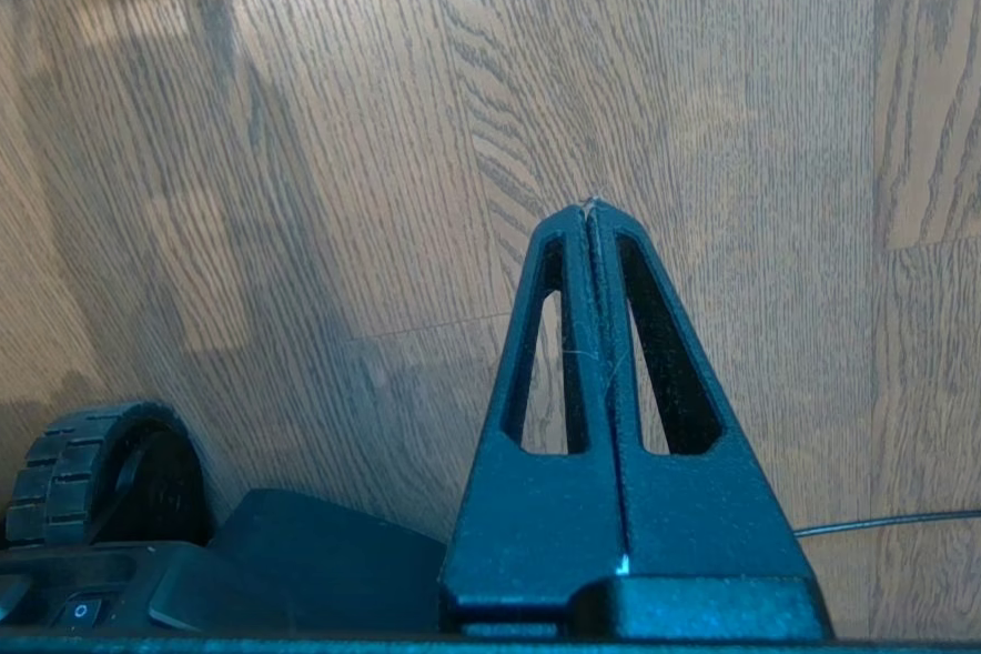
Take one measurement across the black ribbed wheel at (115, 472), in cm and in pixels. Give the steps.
Actual size ≈ 12.2 cm
Edge pixels: (18, 475), (200, 471)
Apparent size = √((200 − 18)² + (475 − 471)²) = 182 px
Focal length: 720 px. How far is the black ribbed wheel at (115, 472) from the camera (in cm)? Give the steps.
Distance from the camera = focal length × actual size ÷ apparent size = 720 × 12.2 ÷ 182 = 48.3 cm
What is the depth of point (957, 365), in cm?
51.5
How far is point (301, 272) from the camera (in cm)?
50.1
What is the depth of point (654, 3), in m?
0.420
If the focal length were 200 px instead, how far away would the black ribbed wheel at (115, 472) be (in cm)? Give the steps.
Distance from the camera = focal length × actual size ÷ apparent size = 200 × 12.2 ÷ 182 = 13.4 cm
